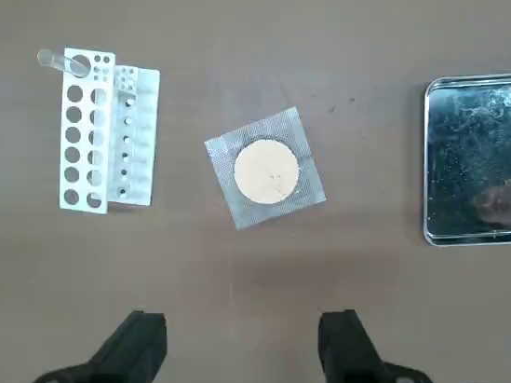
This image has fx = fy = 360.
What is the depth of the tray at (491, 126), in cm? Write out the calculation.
Real size: about 26.2 cm
Edge pixels: (493, 75), (493, 242)
Apparent size = 242 - 75 = 167 px
Depth = focal length * real size / apparent size = 360 * 26.2 / 167 = 56.5 cm
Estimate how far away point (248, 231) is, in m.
0.607
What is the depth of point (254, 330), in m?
0.635
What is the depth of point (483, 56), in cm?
54.5
